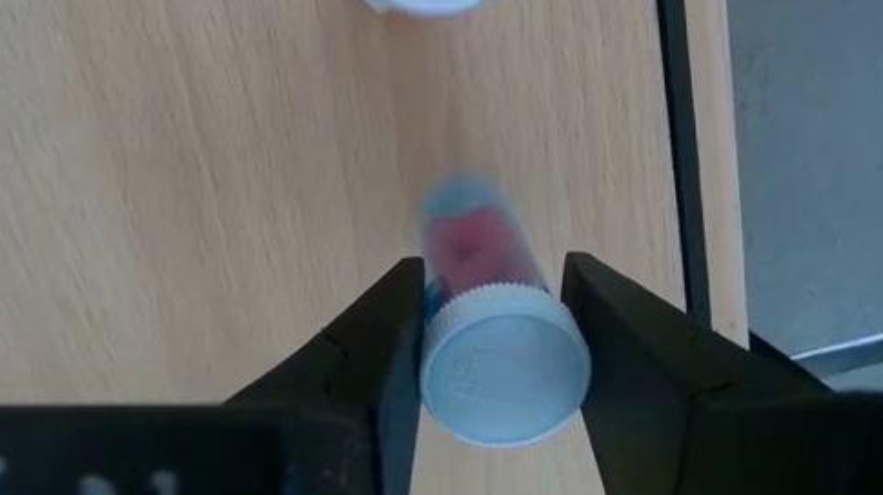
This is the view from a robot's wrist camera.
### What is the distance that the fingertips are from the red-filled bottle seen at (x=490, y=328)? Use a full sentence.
The gap between the jaw tips and the red-filled bottle seen at (x=490, y=328) is about 2.4 cm.

